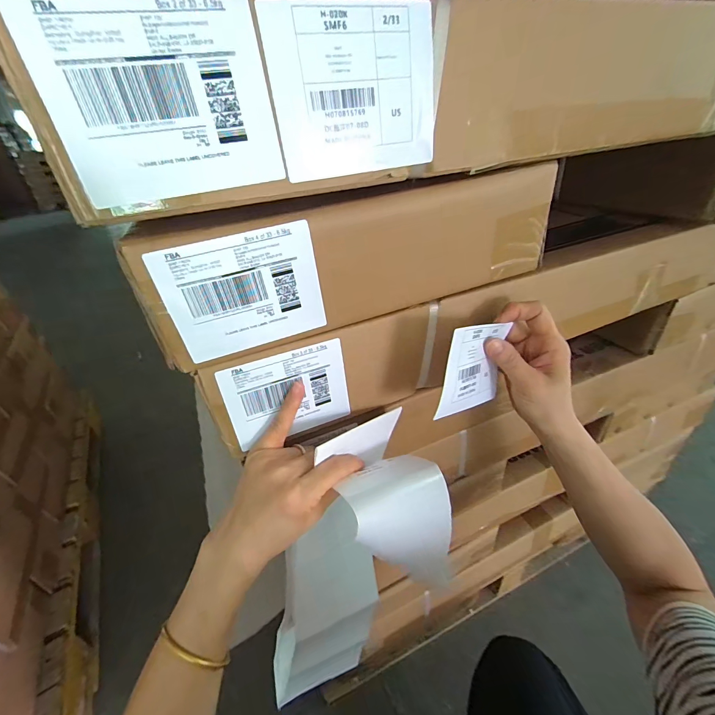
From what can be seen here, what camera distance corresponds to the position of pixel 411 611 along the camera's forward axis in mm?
636

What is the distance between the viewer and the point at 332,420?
31.5cm

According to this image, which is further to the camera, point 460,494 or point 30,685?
point 30,685

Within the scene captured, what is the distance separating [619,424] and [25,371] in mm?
1596

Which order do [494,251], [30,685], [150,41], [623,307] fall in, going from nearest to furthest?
[150,41] < [494,251] < [623,307] < [30,685]

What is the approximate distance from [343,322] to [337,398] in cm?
7.1

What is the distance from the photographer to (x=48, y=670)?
697 mm

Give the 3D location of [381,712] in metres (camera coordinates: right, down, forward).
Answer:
(0.050, 0.729, 0.706)

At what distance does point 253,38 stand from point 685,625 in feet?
1.663

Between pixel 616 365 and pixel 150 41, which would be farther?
pixel 616 365

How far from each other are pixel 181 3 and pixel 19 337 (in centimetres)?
145.0

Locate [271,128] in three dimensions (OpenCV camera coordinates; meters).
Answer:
(-0.047, -0.125, 0.188)

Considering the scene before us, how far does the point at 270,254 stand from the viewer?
22.3cm

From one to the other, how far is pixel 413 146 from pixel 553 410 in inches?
9.65

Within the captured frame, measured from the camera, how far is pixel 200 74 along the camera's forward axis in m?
0.167

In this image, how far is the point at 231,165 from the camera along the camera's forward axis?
0.187 metres

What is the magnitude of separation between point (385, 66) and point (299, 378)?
0.213 metres

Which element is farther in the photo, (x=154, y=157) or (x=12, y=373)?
(x=12, y=373)

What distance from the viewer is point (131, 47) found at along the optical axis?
0.155 meters

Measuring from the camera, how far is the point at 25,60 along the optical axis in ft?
0.471

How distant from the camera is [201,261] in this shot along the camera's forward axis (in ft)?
0.692

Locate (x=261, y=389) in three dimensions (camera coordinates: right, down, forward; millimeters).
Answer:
(-76, 26, 274)

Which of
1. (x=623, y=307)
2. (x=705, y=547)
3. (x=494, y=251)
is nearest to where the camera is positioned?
(x=494, y=251)
